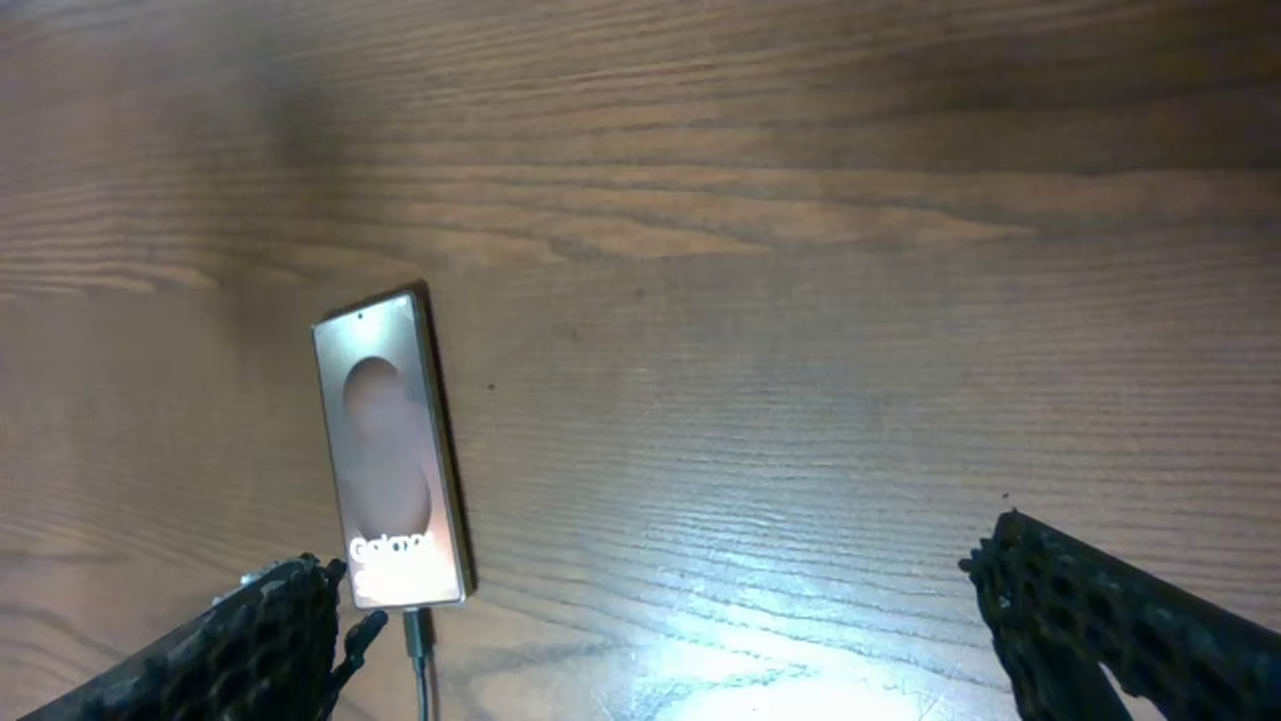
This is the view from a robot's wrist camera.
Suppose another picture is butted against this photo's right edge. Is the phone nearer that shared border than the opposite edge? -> No.
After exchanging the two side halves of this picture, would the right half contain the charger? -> Yes.
